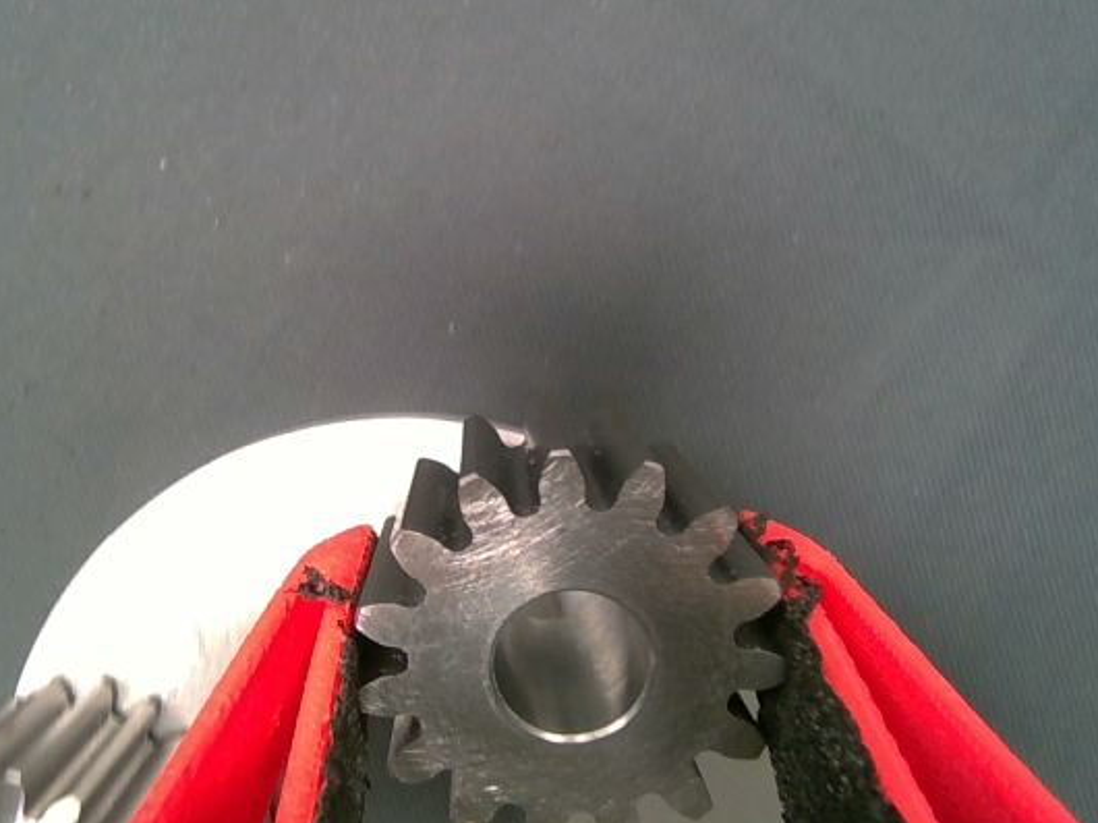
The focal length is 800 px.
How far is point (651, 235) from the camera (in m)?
0.130
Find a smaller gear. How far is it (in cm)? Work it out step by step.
Position in the image: (436, 618)
Edge pixels: (361, 595), (746, 693)
Apparent span = √((746 − 361)² + (693 − 595)²) = 397 px
Real span ≈ 3.9 cm
Distance from the camera = focal length × real span ÷ apparent span = 800 × 3.9 ÷ 397 = 7.9 cm
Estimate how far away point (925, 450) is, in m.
0.134
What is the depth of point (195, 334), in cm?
12.9
